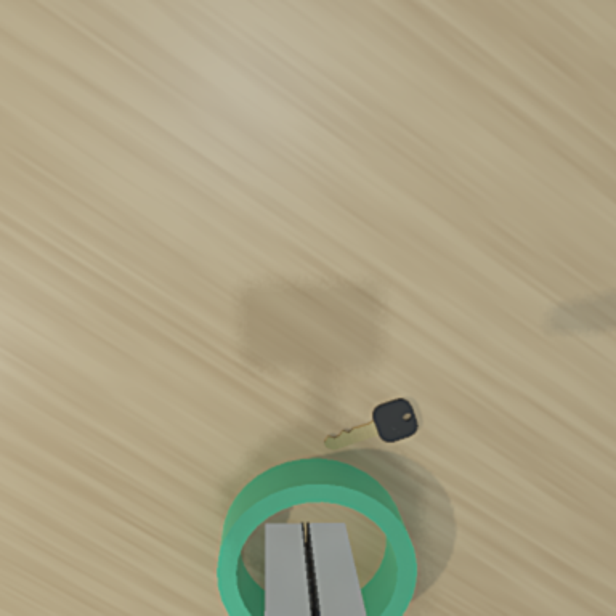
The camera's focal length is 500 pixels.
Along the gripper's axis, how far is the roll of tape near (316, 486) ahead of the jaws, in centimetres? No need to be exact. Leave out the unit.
9
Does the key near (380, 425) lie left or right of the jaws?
right
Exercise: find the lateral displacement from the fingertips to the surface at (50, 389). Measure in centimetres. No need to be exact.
11 left
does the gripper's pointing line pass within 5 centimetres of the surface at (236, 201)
No
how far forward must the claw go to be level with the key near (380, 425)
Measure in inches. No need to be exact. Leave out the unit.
4
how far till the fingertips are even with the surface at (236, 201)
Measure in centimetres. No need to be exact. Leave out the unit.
12
